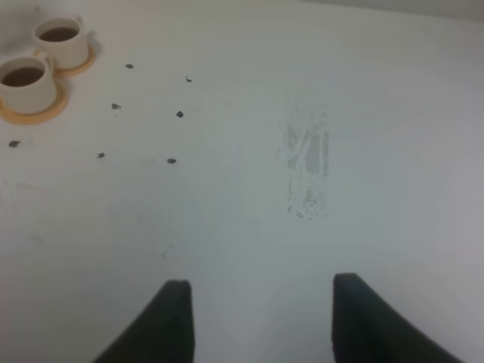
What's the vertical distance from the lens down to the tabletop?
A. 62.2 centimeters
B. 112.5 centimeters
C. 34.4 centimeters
C
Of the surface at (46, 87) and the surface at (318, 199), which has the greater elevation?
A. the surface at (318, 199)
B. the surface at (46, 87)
B
